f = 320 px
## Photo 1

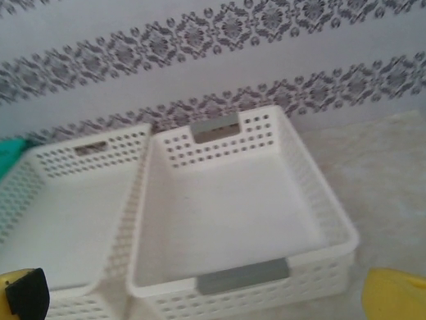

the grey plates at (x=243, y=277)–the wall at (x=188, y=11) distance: 0.388 m
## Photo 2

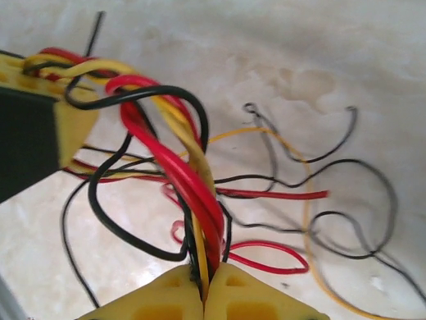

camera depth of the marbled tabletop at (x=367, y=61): 0.209 m
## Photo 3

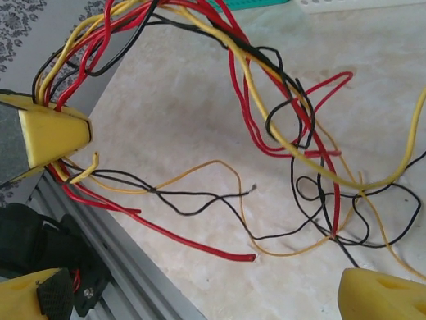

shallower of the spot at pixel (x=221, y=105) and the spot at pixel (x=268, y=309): The spot at pixel (x=268, y=309)
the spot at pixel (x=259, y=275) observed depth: 0.296 m
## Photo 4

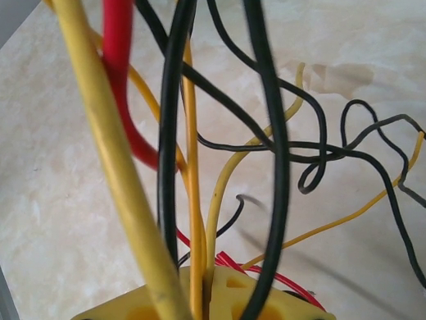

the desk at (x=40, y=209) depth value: 0.287 m
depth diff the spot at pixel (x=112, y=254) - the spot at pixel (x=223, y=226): 0.030 m
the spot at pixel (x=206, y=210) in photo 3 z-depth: 0.370 m
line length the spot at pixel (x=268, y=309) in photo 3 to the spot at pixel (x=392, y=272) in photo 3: 0.104 m
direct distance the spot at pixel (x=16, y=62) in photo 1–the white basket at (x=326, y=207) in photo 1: 0.540 m
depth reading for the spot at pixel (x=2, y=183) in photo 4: 0.334 m
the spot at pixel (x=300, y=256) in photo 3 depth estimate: 0.280 m
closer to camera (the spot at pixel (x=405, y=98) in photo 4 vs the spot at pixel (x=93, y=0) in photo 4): The spot at pixel (x=405, y=98) in photo 4
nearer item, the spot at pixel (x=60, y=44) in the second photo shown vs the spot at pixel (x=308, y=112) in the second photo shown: The spot at pixel (x=308, y=112) in the second photo shown
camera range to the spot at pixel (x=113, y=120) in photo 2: 0.279 m
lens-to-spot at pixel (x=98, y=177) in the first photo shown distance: 0.604 m
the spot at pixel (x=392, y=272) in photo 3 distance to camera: 0.233 m
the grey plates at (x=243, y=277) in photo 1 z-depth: 0.269 m
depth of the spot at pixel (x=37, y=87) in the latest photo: 0.389 m
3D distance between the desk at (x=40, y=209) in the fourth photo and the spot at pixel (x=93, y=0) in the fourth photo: 0.290 m
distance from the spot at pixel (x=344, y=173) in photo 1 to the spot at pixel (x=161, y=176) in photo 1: 0.270 m
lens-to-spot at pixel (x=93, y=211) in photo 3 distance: 0.526 m
